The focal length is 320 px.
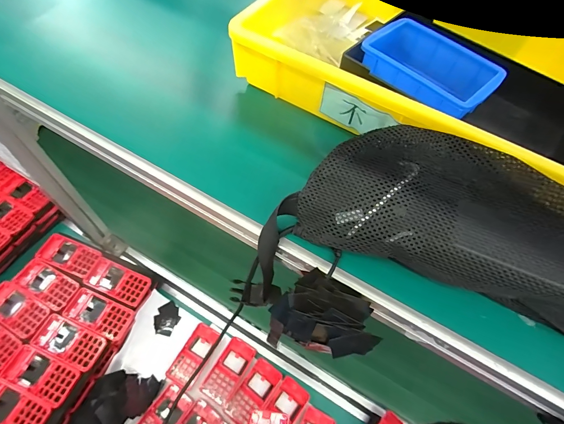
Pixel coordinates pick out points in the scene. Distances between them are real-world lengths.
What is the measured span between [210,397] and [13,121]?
0.594 m

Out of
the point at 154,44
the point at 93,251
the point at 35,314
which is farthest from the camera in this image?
the point at 154,44

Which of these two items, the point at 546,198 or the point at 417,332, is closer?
the point at 546,198

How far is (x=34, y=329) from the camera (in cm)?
62.2

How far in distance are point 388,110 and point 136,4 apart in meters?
0.724

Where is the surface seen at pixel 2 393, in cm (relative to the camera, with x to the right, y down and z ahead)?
(-48.9, 31.7, 56.8)

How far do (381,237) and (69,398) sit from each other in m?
0.637

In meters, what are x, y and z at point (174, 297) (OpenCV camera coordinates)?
(-0.254, 0.201, 0.768)

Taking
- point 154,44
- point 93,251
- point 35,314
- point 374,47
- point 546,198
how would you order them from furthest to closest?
1. point 154,44
2. point 93,251
3. point 35,314
4. point 374,47
5. point 546,198

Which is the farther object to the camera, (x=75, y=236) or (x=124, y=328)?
(x=75, y=236)

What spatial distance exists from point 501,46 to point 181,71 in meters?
0.753

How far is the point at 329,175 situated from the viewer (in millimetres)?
290

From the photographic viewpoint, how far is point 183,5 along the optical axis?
797 millimetres

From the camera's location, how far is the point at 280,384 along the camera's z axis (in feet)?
2.199

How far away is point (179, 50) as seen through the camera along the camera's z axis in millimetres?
873

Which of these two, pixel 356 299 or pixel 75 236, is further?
pixel 75 236

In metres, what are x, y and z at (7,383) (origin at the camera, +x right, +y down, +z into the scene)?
(-0.487, 0.304, 0.576)

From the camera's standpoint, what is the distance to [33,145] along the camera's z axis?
1.736 feet

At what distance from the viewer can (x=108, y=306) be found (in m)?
0.659

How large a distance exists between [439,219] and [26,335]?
2.426 feet

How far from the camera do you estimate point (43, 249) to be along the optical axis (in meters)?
0.702

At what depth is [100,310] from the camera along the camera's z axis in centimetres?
65.4

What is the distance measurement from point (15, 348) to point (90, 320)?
0.129 meters
